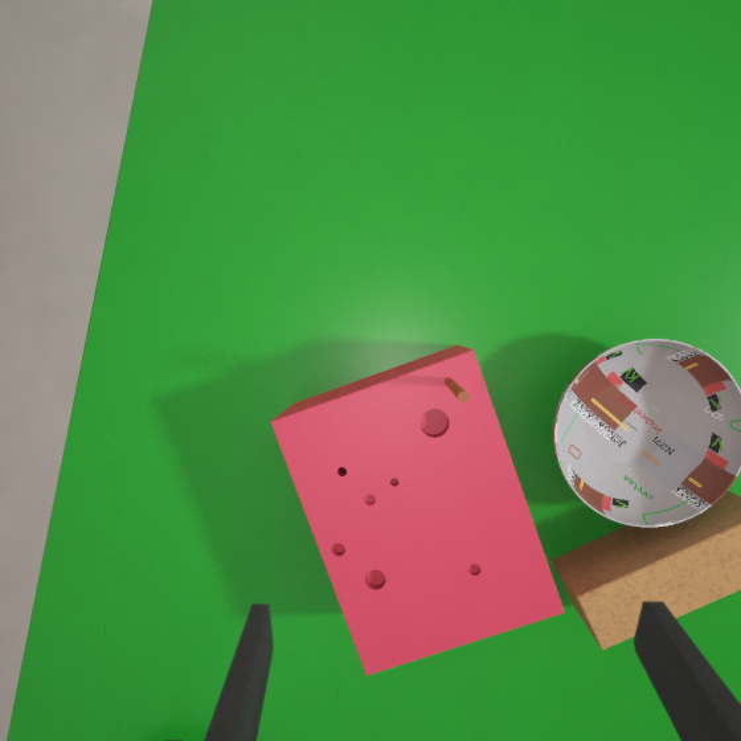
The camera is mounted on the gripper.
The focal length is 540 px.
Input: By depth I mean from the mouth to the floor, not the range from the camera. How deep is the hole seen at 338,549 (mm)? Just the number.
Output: 5
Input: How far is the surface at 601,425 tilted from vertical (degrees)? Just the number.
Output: 90
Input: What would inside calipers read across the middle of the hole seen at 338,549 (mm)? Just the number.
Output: 7
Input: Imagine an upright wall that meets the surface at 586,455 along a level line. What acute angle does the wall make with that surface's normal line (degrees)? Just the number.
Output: 34
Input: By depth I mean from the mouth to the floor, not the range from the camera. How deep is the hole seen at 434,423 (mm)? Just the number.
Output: 9
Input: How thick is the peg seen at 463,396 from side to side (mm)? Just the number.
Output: 5
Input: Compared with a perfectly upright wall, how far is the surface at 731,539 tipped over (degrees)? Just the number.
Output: 89
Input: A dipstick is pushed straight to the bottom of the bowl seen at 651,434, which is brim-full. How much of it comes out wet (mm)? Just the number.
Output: 36
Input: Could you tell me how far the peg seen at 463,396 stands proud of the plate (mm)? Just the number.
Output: 59
